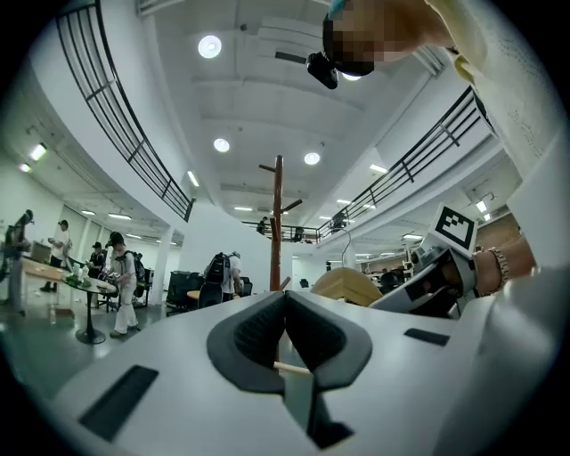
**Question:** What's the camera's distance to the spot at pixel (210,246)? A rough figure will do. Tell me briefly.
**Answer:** Looks like 15 ft.

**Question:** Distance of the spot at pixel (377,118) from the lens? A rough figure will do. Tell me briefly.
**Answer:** Roughly 9 ft from the viewpoint.

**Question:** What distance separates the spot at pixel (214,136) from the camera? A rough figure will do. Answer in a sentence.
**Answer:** It's 13 ft away.

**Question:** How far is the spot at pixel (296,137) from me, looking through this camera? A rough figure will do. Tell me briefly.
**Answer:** 13 ft or so.

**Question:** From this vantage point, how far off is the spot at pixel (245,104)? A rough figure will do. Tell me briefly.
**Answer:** About 10 ft from the camera.

